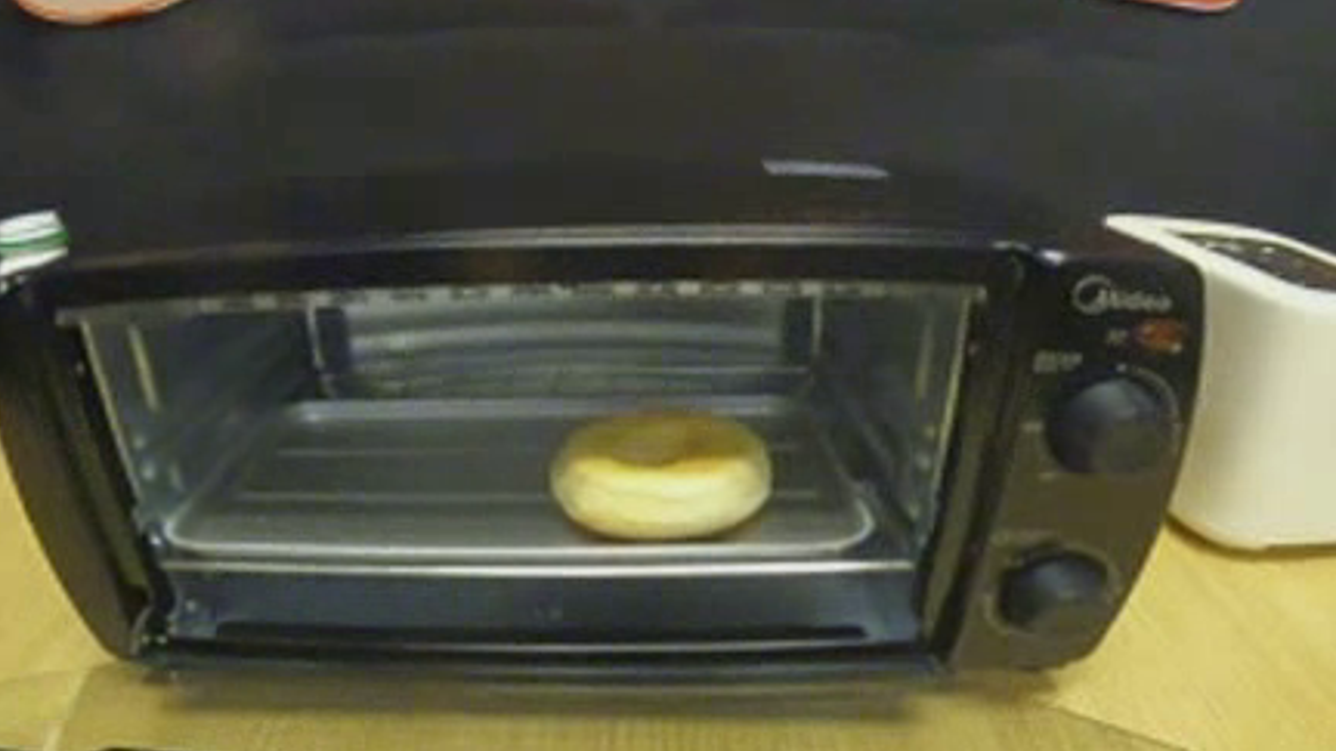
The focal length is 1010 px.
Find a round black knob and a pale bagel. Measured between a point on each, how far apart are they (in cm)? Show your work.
Round black knob: pixel (1105, 428), depth ≈ 29.1 cm
Pale bagel: pixel (666, 468), depth ≈ 37.4 cm
Offset in the image plane ≈ 13.5 cm
Depth offset = 37.4 − 29.1 = 8.3 cm
Total distance = √(offset in the image plane² + depth offset²) = √(13.5² + 8.3²) = 15.8 cm
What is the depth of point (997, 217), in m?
0.334
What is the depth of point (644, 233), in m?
0.302
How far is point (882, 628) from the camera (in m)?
0.376
